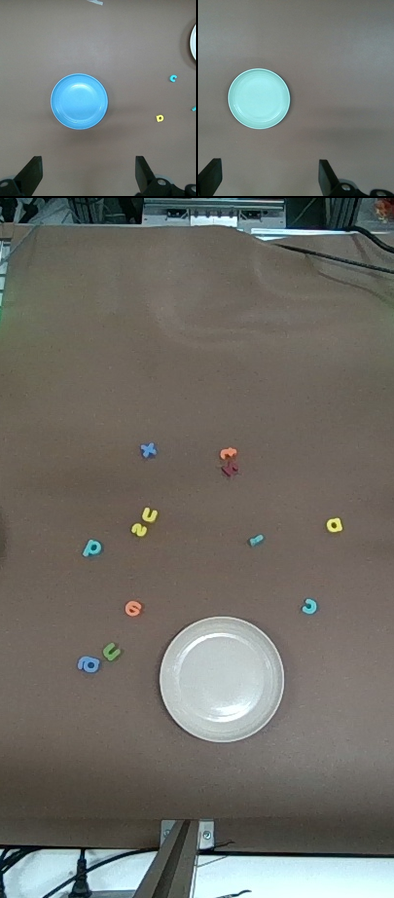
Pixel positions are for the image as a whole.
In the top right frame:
| the empty green plate at 258,98 horizontal side vs hand | left |
| the empty green plate at 258,98 approach depth from fingertips | 39.6 cm |
| required vertical end effector shift to the empty green plate at 258,98, wrist frame | 3.0 cm up |
